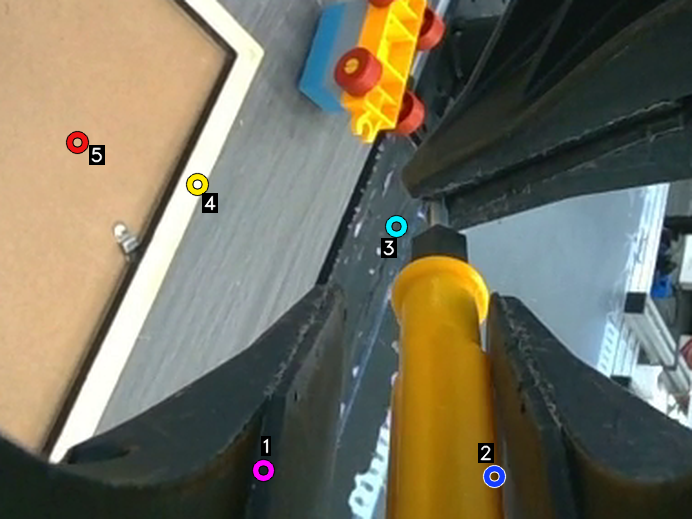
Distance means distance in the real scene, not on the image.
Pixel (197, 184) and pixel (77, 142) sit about 3 in from each other.
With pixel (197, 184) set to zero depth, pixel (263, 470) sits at -13 in.
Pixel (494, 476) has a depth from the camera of 4 in.
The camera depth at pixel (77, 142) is 15 in.
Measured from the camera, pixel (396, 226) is 23 in away.
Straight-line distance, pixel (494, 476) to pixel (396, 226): 19 in.
